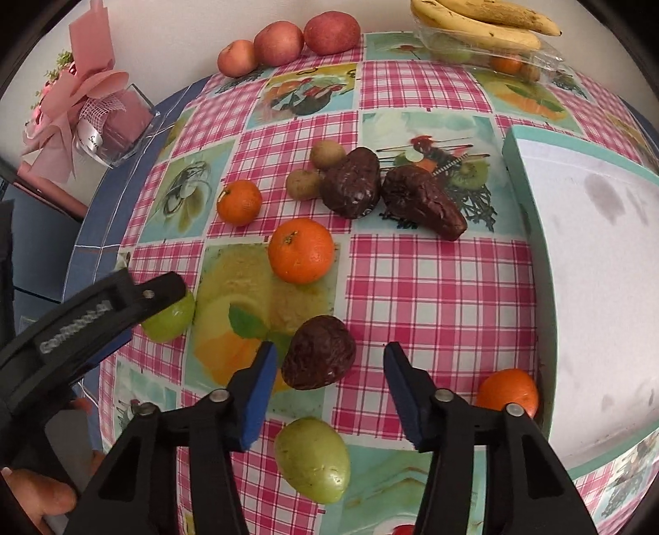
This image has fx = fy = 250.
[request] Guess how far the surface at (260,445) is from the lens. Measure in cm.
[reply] 13.6 centimeters
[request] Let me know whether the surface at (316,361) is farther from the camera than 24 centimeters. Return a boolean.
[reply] False
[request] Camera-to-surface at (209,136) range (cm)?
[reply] 23.8 centimeters
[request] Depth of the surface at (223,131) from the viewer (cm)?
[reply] 23.1 centimeters
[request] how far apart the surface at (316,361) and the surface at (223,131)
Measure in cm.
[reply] 26.4 centimeters
